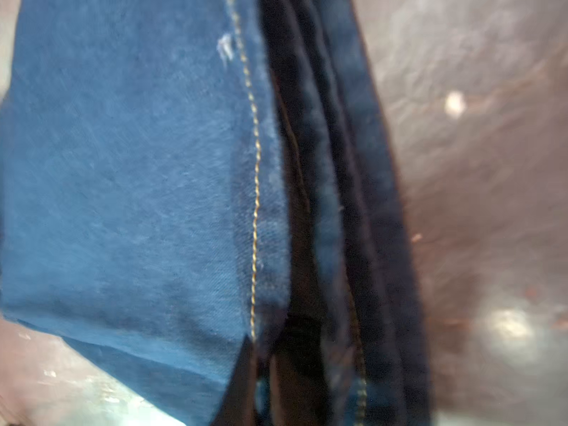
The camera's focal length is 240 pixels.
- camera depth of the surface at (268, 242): 9.2 cm.
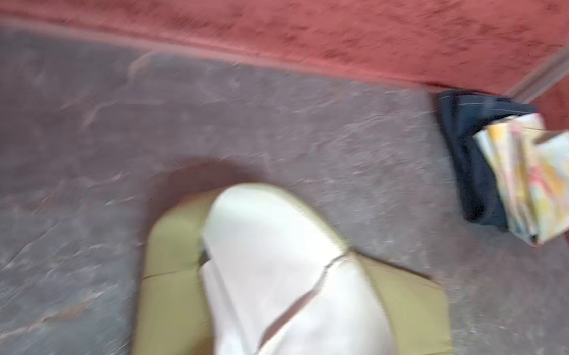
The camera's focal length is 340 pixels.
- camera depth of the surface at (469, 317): 41.1 cm.
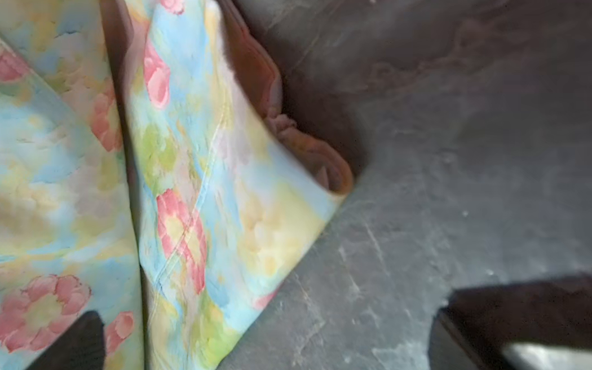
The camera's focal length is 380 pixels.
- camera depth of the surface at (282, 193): 11.3 cm.
